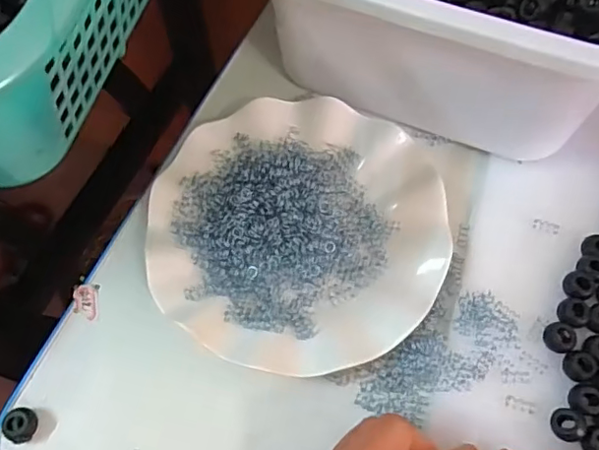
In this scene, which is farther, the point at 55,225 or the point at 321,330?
the point at 55,225

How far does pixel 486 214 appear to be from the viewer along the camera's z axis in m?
0.367

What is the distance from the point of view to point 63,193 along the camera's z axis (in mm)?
497

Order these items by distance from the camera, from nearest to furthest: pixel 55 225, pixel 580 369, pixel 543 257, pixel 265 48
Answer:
pixel 580 369 < pixel 543 257 < pixel 265 48 < pixel 55 225

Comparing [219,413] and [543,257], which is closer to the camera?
[219,413]

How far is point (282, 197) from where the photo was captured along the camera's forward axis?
34.2cm

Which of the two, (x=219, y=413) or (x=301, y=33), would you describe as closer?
(x=219, y=413)

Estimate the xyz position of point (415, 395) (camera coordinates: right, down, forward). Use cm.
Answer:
(6.8, 9.9, 31.9)

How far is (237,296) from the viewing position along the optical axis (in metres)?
0.329

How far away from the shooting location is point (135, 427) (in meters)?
0.312

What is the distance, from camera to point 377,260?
1.141ft

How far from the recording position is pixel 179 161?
0.361 metres

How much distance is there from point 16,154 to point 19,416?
0.159m

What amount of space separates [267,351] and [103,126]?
1.030ft

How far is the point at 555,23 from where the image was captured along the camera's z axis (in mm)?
322

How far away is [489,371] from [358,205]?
129 mm

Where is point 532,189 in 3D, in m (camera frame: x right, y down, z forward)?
(0.157, -0.024, 0.370)

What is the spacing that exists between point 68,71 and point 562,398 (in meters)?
0.304

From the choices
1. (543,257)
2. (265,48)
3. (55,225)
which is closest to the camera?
(543,257)

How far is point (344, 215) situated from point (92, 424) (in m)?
0.194

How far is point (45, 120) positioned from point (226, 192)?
138 millimetres

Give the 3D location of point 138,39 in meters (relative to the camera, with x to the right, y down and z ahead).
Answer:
(-0.153, -0.175, 0.524)

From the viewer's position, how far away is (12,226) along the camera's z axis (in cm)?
45.6
